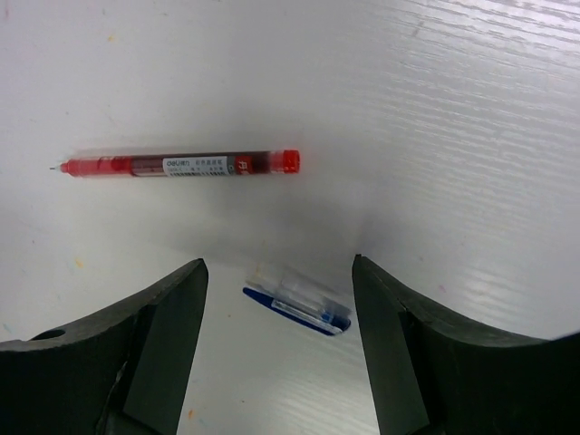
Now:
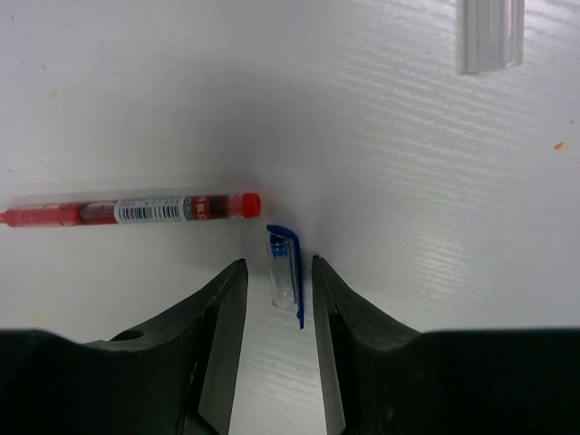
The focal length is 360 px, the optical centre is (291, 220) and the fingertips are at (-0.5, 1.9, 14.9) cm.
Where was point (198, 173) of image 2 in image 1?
[244, 129]
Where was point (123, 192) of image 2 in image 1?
[173, 147]
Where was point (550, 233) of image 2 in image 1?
out of view
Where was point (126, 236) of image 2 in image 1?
[174, 189]
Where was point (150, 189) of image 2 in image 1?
[199, 145]
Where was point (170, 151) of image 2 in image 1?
[219, 107]
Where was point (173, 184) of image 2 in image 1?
[220, 140]
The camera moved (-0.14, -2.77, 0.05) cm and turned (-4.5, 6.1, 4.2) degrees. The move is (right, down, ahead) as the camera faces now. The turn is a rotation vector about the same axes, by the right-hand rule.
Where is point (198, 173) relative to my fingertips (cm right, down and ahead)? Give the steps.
Same point in image 1: (244, 129)
Lens distortion: small
Without the rotation = (244, 129) rotated by (4.5, -6.1, -4.2) degrees = (195, 101)
Shift in y = 101 - 173 = -72 px
Pixels from centre = 101 - 220 = -119 px
Depth = (focal length · move down - pixels from centre · move ahead) / shift = (360 · (-2.77) - (-119) · 0.05) / (-72) = (-997.2 - (-5.95)) / (-72) = -991.25 / (-72) = 13.8 cm
Right of the camera = (x - centre x) · depth / focal length = (198 - 291) · 13.8 / 360 = -3.6 cm
Down from the camera = (y - centre y) · depth / focal length = (173 - 220) · 13.8 / 360 = -1.8 cm
From the fingertips = (right, down, depth) - fingertips = (-3.6, -1.8, 13.8) - (-0.5, 1.9, 14.9) = (-3.1, -3.7, -1.1) cm
Would the fingertips close on that exact spot? no
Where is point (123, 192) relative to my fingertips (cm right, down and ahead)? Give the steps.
Same point in image 1: (173, 147)
Lens distortion: small
Without the rotation = (173, 147) rotated by (4.5, -6.1, -4.2) degrees = (120, 124)
Shift in y = 124 - 192 = -68 px
Pixels from centre = 124 - 220 = -96 px
Depth = (focal length · move down - pixels from centre · move ahead) / shift = (360 · (-2.77) - (-96) · 0.05) / (-68) = (-997.2 - (-4.8)) / (-68) = -992.4 / (-68) = 14.6 cm
Right of the camera = (x - centre x) · depth / focal length = (123 - 291) · 14.6 / 360 = -6.8 cm
Down from the camera = (y - centre y) · depth / focal length = (192 - 220) · 14.6 / 360 = -1.1 cm
From the fingertips = (right, down, depth) - fingertips = (-6.8, -1.1, 14.6) - (-0.5, 1.9, 14.9) = (-6.3, -3.0, -0.3) cm
Would the fingertips close on that exact spot? no
